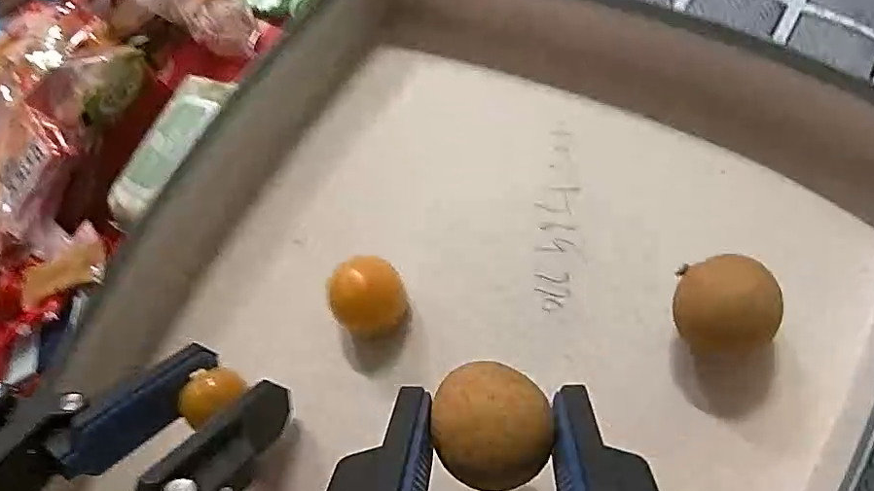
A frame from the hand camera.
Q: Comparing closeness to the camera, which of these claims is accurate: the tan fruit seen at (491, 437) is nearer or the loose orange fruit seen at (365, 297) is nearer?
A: the tan fruit is nearer
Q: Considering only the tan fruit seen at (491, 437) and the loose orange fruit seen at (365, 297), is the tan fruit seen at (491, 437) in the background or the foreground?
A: the foreground
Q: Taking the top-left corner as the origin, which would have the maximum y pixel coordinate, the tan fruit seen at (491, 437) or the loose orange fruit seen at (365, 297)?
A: the tan fruit
